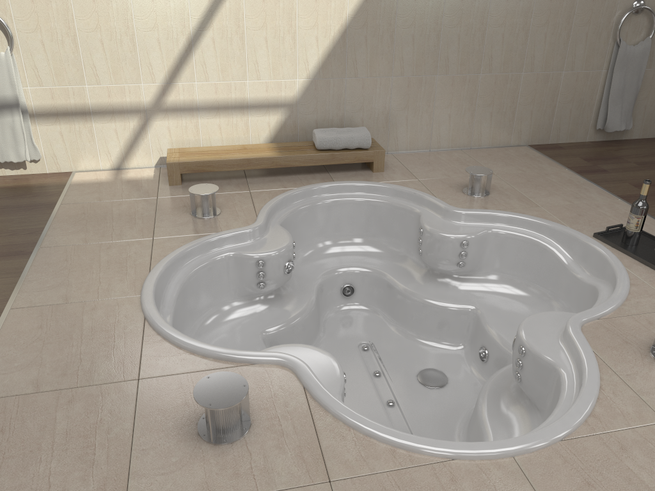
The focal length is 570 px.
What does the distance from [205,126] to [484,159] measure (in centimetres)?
180

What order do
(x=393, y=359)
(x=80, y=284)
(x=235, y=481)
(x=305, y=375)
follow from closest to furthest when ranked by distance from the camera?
(x=235, y=481) → (x=305, y=375) → (x=80, y=284) → (x=393, y=359)

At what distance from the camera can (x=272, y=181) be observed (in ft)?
10.9

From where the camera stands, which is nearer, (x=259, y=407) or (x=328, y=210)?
(x=259, y=407)

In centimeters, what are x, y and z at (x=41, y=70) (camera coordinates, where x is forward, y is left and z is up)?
(312, 158, 97)

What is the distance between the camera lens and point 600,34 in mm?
3759

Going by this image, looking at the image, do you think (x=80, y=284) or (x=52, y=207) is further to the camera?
(x=52, y=207)

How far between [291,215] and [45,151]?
153 centimetres

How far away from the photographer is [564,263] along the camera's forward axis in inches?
107

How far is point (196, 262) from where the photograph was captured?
2543 millimetres

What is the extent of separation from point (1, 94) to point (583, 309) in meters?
3.17

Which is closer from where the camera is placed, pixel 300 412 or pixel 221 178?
pixel 300 412

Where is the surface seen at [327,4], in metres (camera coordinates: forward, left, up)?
(3.30, 0.00, 1.40)

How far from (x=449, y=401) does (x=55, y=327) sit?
1.70 metres

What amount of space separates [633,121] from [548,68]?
2.86ft

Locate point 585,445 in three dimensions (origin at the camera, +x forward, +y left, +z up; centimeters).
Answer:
(156, -71, -55)

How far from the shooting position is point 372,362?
288cm

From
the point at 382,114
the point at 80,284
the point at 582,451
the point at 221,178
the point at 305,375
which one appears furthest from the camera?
the point at 382,114

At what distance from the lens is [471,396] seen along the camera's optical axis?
2.65 meters

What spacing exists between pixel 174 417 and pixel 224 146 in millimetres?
2114

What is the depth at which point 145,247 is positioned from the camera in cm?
256

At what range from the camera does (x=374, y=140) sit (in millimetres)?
3597

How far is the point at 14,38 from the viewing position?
303cm
